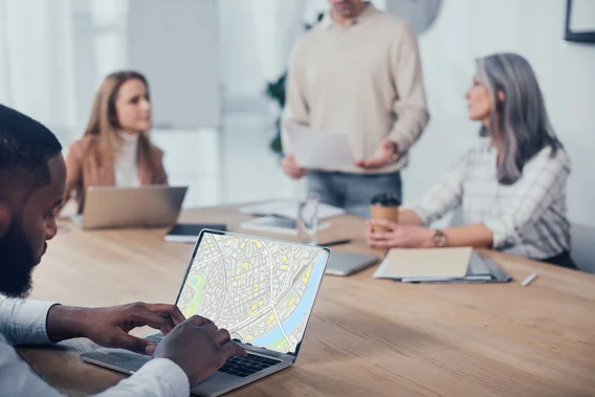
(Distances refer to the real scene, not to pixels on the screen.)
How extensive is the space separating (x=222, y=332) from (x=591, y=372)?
62 centimetres

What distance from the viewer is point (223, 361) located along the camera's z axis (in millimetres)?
1135

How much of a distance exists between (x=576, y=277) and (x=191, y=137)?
327 cm

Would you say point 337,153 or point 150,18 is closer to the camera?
point 337,153

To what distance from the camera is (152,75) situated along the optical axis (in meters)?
4.31

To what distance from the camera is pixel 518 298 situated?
5.42 ft

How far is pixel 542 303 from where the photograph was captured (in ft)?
5.31

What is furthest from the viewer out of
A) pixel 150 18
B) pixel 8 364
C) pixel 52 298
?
pixel 150 18

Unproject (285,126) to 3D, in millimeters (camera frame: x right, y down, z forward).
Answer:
(-45, -270, 2782)

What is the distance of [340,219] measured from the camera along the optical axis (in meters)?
2.59

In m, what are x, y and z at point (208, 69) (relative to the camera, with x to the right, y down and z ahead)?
(-0.52, -0.76, 4.41)

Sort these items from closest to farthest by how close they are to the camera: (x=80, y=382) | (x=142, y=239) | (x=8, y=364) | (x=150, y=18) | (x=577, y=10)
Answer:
(x=8, y=364) → (x=80, y=382) → (x=142, y=239) → (x=577, y=10) → (x=150, y=18)

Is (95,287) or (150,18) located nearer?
(95,287)

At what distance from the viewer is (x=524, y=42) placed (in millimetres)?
3643

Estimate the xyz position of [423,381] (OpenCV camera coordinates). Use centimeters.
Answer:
(20, 29, 118)

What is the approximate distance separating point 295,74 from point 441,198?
1.10 meters

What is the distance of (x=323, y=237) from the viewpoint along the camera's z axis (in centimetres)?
227

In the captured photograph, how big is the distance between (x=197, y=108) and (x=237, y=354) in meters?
3.34

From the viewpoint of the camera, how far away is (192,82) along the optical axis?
4388 millimetres

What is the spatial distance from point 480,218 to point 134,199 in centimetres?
116

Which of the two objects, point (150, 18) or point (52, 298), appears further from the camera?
point (150, 18)

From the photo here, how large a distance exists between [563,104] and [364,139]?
98 cm

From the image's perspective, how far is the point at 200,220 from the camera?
253 cm
